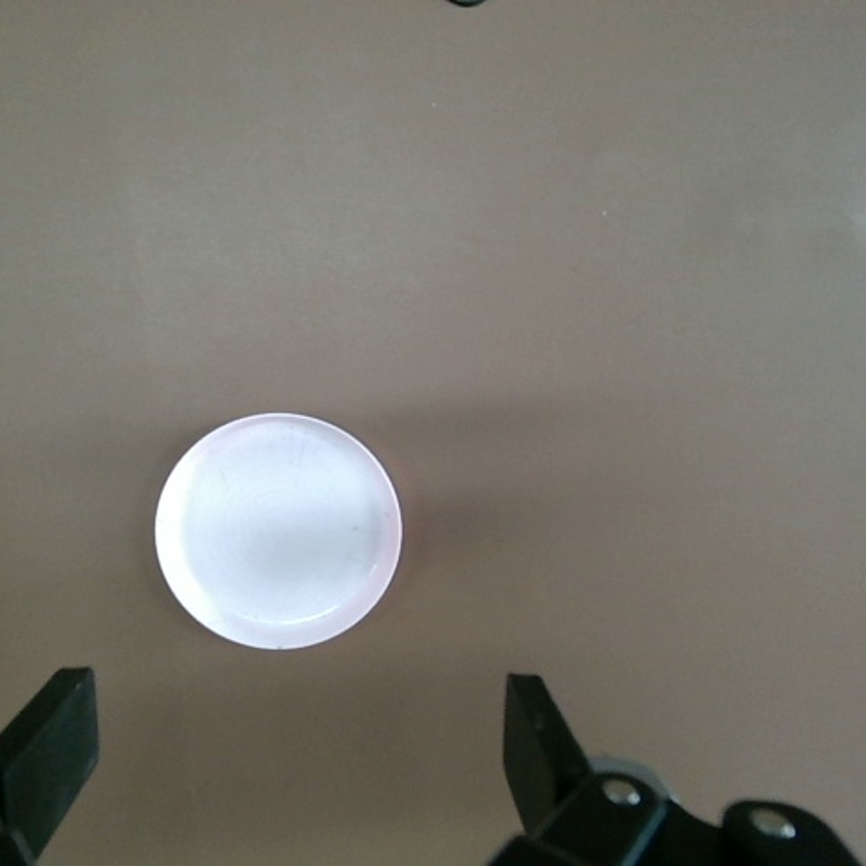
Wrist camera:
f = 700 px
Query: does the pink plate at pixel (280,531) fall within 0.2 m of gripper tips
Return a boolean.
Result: false
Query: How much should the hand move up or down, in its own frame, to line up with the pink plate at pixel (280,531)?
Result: down: 0.058 m
